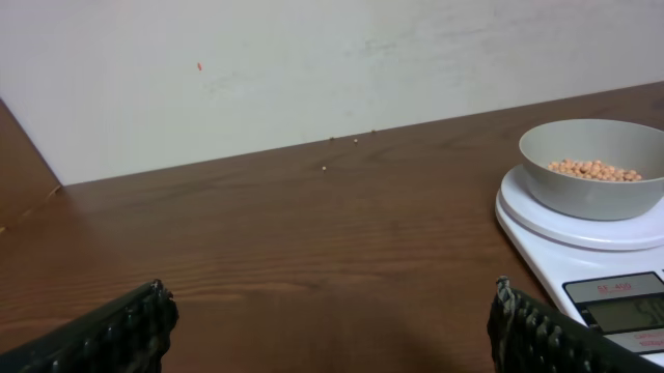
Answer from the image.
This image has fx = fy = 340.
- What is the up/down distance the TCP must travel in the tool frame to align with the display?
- 105 mm down in the tool frame.
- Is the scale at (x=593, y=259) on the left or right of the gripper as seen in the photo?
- Right, judging by the image.
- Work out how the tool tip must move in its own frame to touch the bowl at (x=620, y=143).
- Measured from the fingertips in the gripper's frame, the bowl at (x=620, y=143) lies 270 mm to the right, 29 mm down and 231 mm forward.
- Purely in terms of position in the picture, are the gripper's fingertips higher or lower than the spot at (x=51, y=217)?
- In the picture, the gripper's fingertips appear lower than the spot at (x=51, y=217).
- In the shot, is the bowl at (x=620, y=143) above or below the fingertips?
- The bowl at (x=620, y=143) appears above the fingertips in the shot.
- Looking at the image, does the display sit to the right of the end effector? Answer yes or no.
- Yes
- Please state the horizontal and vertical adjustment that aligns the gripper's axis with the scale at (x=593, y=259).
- You'd move 204 mm to the right and 94 mm down.
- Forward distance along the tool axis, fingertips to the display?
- About 94 mm.
